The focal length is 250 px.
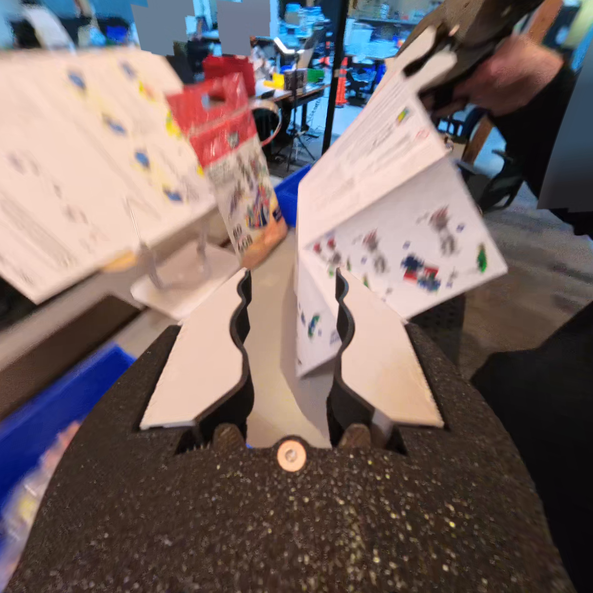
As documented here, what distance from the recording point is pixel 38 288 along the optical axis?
321mm

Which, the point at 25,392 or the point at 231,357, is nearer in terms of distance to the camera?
the point at 231,357

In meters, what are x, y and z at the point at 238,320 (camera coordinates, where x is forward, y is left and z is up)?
(0.096, 0.023, -0.009)

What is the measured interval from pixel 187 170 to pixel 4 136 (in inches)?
9.27

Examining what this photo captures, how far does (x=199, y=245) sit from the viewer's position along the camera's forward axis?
2.018ft

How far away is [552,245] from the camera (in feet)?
7.976

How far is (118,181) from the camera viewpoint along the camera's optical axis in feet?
1.321

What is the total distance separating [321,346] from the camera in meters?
0.345

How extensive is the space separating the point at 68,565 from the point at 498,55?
1.530ft

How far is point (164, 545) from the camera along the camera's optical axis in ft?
0.132

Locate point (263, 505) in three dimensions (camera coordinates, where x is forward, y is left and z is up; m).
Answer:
(0.044, 0.006, -0.037)

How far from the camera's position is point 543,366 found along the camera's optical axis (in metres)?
0.315

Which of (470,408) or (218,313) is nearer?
(470,408)

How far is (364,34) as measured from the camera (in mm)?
4779

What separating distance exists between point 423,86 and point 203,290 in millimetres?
506

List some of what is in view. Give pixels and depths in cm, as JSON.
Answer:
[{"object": "white printed booklet", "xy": [385, 179], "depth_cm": 27.3}]

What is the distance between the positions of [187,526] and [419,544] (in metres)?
0.038

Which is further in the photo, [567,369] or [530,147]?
[530,147]
